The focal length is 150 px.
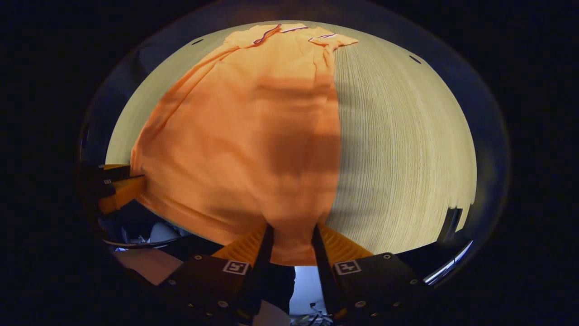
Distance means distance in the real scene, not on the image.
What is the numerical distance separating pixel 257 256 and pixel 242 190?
0.078 m

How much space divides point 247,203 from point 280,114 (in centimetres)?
11.3

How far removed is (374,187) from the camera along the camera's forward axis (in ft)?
0.477

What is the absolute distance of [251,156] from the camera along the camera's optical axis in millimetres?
144

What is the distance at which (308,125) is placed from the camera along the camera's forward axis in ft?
0.498

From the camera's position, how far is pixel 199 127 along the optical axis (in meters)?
0.151

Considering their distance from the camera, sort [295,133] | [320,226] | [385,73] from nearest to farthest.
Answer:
[320,226]
[295,133]
[385,73]

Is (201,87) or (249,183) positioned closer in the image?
(249,183)

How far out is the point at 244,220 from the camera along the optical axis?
0.138 metres

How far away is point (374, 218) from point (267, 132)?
0.164 metres

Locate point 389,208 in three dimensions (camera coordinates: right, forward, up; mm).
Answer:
(122, 140, -57)

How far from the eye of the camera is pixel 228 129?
0.151 m

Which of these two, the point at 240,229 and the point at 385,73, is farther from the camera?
the point at 385,73

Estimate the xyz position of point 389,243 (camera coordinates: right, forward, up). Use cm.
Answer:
(13.0, 13.1, -11.3)

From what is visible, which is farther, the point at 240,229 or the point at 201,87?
the point at 201,87

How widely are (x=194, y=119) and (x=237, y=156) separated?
0.302ft

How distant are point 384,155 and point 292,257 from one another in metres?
0.172

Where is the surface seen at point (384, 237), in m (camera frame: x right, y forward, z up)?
(0.120, 0.134, -0.101)

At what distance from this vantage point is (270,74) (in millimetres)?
166

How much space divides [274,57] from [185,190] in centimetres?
26.1

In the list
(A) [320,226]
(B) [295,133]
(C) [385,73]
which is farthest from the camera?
(C) [385,73]

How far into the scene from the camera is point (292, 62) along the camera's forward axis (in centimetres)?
17.4

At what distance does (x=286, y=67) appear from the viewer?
17.1 cm
